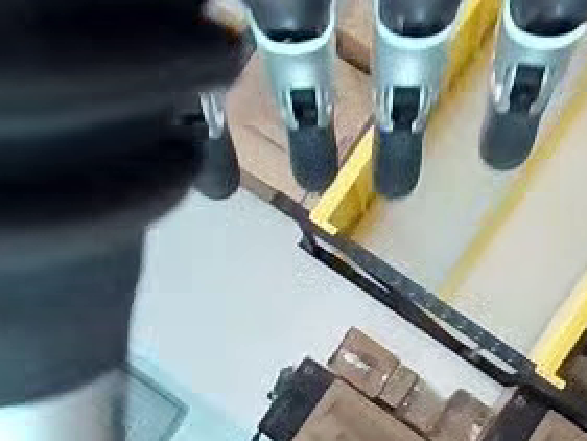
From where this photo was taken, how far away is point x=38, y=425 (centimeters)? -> 10.1 cm
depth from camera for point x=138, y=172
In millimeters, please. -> 84 mm
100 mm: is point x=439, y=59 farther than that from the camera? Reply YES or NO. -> YES
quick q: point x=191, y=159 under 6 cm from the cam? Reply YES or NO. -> NO
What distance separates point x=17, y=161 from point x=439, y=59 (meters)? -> 0.114 m
